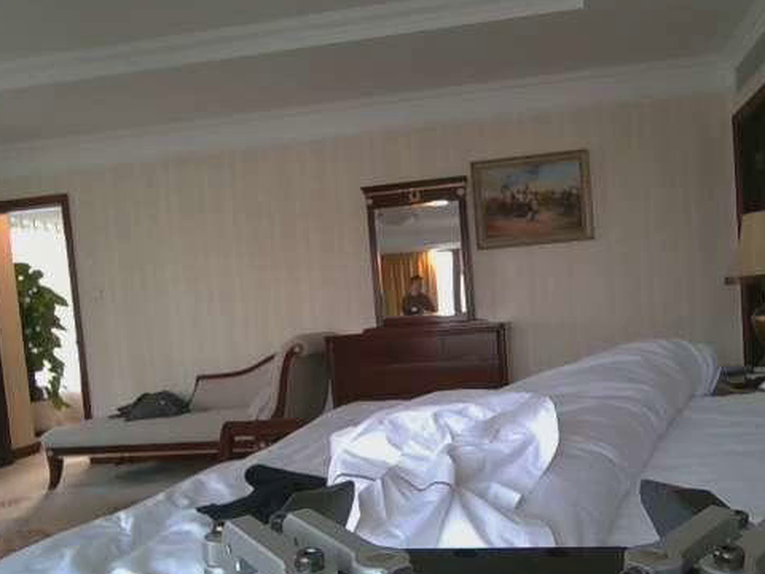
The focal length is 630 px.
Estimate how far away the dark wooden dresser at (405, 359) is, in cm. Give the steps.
True size ~ 114.2 cm
Edges: (330, 368), (506, 348)
Size in the image = sqrt((506 - 330)**2 + (368 - 348)**2) = 177 px
Depth = focal length * true size / size in the image = 630 * 114.2 / 177 = 406.5 cm
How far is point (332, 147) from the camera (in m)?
4.43
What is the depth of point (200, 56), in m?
3.48
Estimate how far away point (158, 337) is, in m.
4.70
